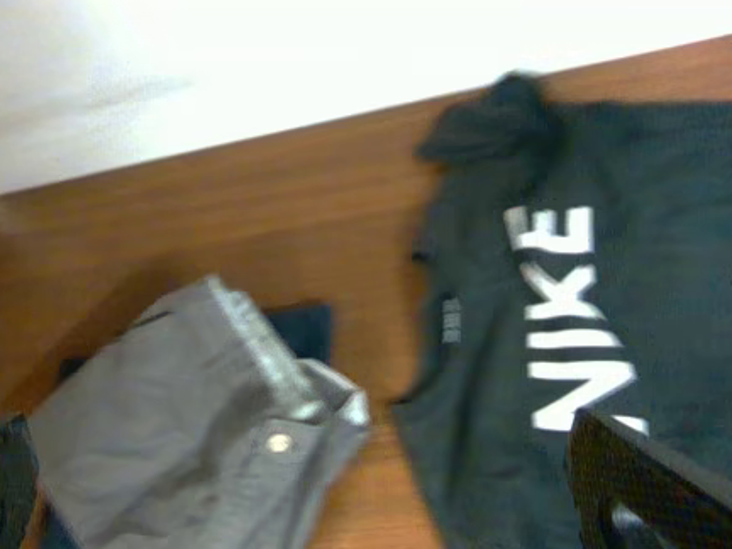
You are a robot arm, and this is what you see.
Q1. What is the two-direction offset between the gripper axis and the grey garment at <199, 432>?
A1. left 9.8 centimeters, then down 30.5 centimeters

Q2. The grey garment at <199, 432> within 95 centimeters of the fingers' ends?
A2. yes

